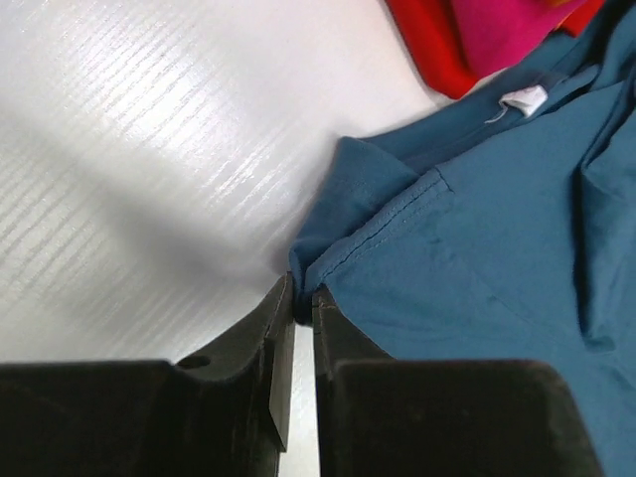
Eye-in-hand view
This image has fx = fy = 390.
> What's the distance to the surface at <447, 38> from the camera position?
16.5cm
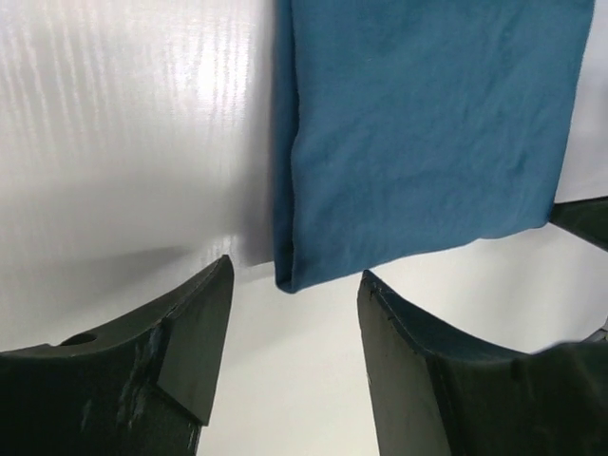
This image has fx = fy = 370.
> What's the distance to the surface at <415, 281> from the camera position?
25.9cm
